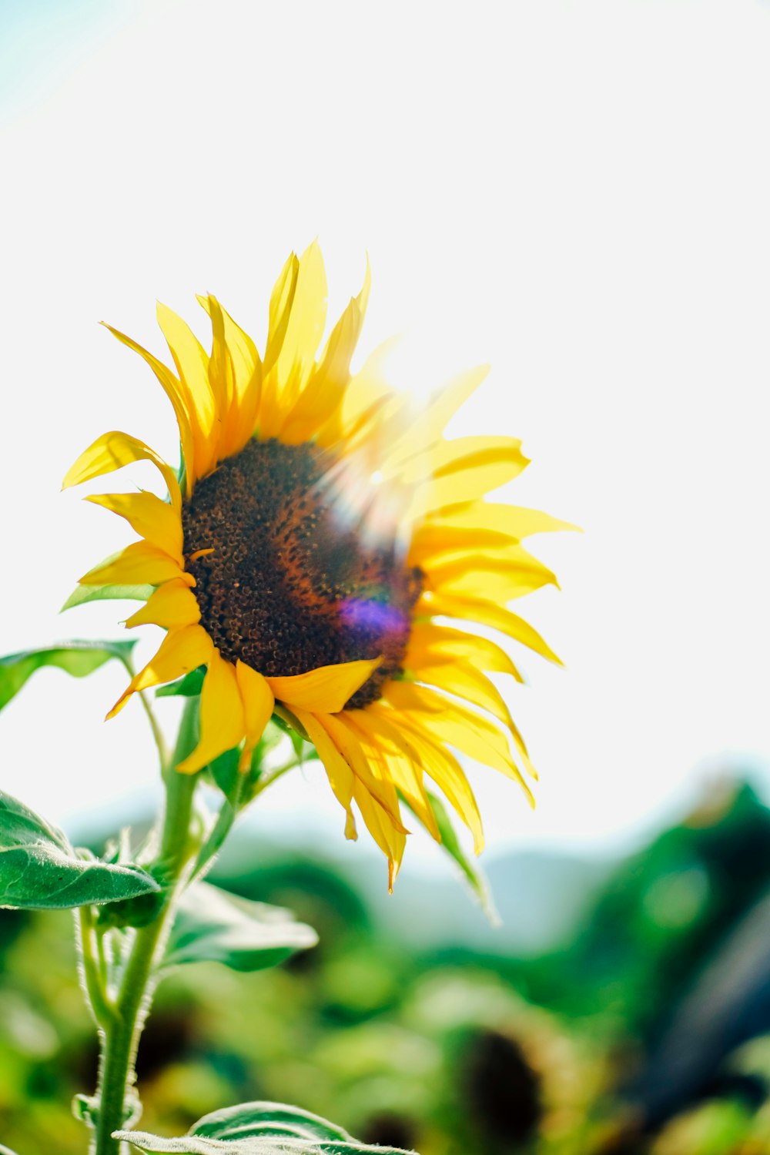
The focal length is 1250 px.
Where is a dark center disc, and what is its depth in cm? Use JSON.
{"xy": [296, 567], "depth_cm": 44.1}
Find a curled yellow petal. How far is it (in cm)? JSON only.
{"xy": [191, 390], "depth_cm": 41.4}
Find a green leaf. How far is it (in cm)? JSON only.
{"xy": [233, 931], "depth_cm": 47.5}
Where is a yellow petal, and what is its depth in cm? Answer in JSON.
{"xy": [329, 374], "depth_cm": 45.2}
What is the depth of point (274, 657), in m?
0.422
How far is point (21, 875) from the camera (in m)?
0.346
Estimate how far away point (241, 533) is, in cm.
43.2
